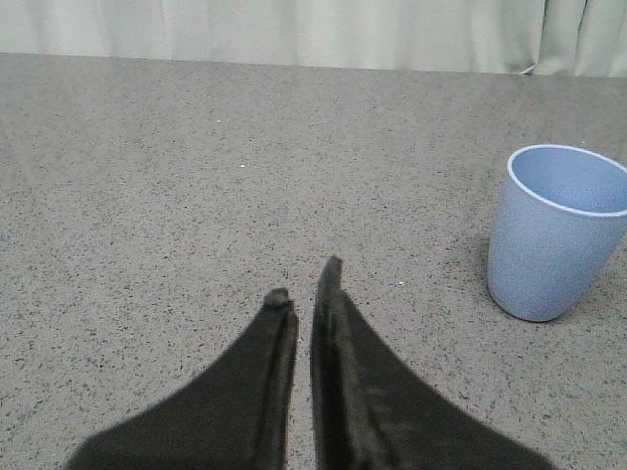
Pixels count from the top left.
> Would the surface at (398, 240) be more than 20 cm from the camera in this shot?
Yes
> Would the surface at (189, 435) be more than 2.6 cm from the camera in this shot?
Yes
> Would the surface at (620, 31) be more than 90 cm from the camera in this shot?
No
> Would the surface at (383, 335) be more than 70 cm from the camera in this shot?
No
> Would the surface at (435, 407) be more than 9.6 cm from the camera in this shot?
No
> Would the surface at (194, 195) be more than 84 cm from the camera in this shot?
No
